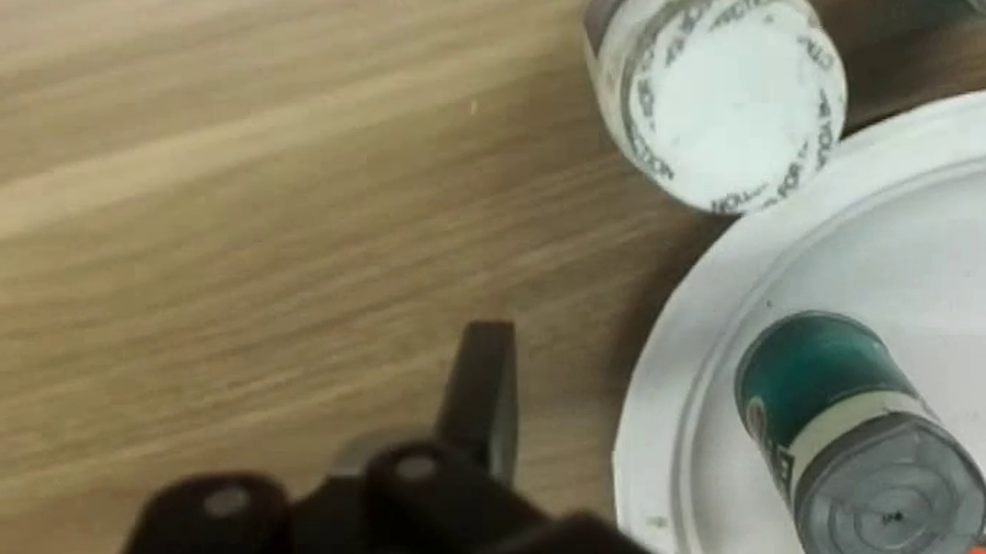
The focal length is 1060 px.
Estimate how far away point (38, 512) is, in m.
0.299
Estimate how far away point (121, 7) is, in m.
0.258
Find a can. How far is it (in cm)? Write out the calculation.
Pixel: (879, 480)
Endpoints: (784, 497), (929, 406)
Apparent size = sqrt((929 - 784)^2 + (497 - 406)^2) = 171 px
Actual size: about 3.9 cm
Depth = focal length * actual size / apparent size = 1060 * 3.9 / 171 = 24.2 cm
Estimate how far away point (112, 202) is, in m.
0.272
